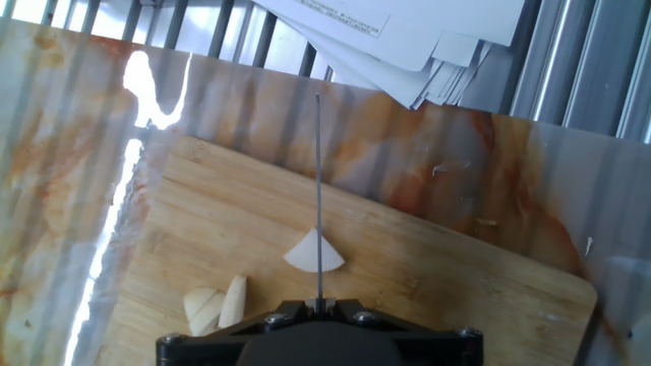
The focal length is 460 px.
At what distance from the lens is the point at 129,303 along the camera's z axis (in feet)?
1.200

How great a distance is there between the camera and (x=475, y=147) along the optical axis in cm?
35.2

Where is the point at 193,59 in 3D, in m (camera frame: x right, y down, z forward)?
(-0.113, -0.100, 0.387)

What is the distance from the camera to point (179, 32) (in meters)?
0.391

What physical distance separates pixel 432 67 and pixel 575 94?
107mm

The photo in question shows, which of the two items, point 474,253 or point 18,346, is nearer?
point 474,253

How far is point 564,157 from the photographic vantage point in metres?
0.344

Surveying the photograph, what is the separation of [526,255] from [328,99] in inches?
7.59

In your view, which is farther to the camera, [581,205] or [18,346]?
[18,346]

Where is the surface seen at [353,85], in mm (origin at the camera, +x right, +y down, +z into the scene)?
(20, -74, 367)

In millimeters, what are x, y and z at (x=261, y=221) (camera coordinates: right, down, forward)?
(-52, 33, 355)

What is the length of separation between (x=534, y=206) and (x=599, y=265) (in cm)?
6.2

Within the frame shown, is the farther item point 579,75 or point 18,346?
point 18,346

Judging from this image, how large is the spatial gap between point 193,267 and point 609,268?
311mm

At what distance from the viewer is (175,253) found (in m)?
0.363

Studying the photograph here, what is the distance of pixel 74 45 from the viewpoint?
0.402 metres

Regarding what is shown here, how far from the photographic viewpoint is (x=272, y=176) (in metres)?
0.357

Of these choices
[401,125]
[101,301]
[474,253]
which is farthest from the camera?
[101,301]

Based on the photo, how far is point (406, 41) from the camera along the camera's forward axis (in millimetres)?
353

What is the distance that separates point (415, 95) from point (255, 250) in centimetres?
17.3

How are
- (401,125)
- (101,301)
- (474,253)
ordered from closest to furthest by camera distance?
1. (474,253)
2. (401,125)
3. (101,301)

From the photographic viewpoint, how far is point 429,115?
0.357 m

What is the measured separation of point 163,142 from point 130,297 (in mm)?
127
